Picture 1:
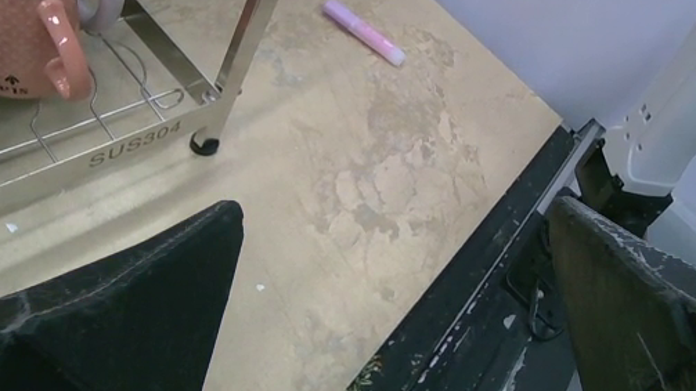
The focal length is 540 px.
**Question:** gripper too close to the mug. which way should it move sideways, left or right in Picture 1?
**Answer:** Right

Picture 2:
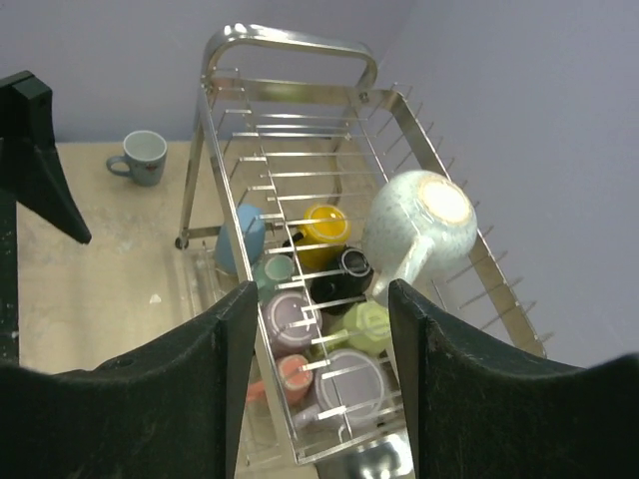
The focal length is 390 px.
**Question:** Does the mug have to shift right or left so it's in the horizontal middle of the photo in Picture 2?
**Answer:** Left

